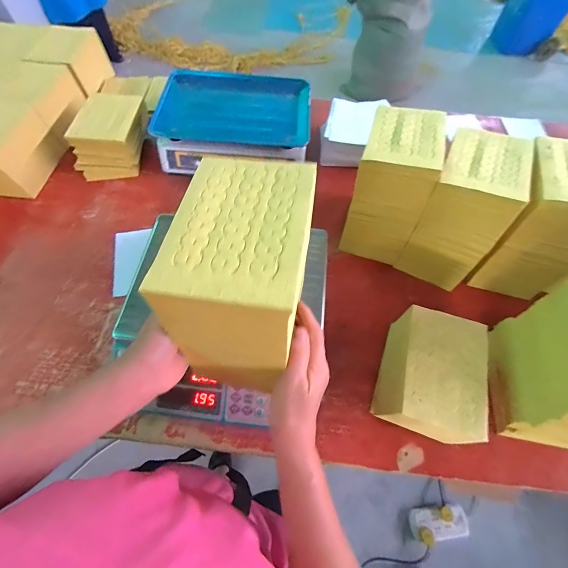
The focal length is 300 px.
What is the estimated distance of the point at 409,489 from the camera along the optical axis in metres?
1.145

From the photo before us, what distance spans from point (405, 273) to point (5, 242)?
0.800 m

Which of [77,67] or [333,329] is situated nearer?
[333,329]

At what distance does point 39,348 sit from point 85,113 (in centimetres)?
48.6

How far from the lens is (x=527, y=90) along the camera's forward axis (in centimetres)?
206.5

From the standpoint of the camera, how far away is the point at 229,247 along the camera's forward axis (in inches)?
9.79

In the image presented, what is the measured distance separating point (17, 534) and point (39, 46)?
3.183 ft

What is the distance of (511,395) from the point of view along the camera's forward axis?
44.6 cm

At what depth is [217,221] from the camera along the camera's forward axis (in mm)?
265

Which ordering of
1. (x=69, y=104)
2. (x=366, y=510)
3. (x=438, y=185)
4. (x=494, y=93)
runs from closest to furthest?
(x=438, y=185), (x=69, y=104), (x=366, y=510), (x=494, y=93)

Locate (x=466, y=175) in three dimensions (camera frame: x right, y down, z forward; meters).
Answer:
(0.270, -0.161, 0.449)

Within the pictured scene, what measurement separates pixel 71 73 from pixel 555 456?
1.196m

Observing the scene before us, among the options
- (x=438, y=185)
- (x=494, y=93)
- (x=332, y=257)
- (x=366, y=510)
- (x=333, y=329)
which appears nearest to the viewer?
(x=438, y=185)

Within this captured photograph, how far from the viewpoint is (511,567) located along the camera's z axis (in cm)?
105.6

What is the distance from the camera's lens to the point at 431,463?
446mm

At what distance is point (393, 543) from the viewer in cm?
109.3

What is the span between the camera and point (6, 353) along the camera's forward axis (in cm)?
50.6

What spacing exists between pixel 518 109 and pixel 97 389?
8.764 ft

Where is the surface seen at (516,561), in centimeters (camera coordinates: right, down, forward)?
(81.2, 97.1, 105.8)

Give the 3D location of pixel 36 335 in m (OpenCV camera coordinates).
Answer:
(-0.430, 0.090, 0.525)

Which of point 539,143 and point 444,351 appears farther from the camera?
point 539,143

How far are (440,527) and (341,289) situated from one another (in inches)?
42.65
